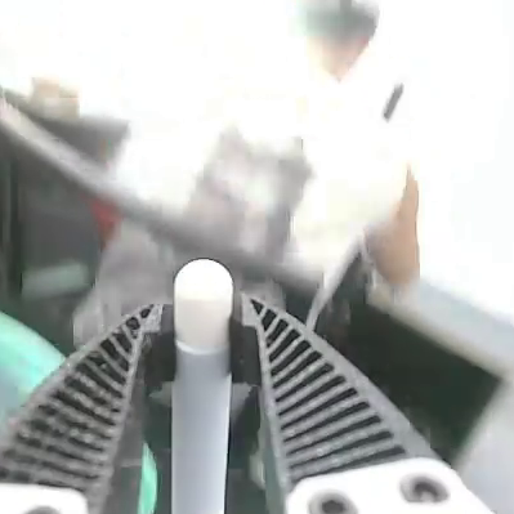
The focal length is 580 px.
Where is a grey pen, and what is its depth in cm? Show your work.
Location: (201, 401)
Endpoints: (171, 394), (231, 395)
Apparent size = √((231 − 171)² + (395 − 394)²) = 60 px
True size ≈ 1.4 cm
Distance = focal length × true size / apparent size = 580 × 1.4 / 60 = 13.5 cm
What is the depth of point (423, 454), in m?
0.084
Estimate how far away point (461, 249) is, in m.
1.445
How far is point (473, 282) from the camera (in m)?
1.424
